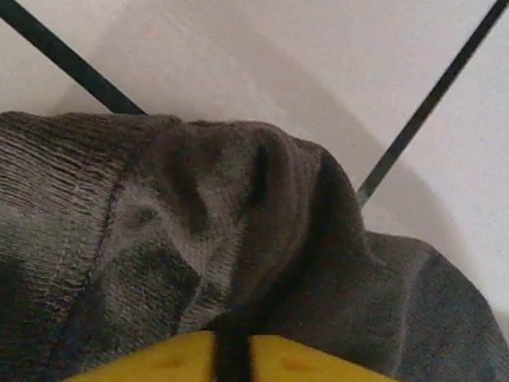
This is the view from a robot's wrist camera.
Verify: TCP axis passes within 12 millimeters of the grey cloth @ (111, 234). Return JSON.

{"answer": false}

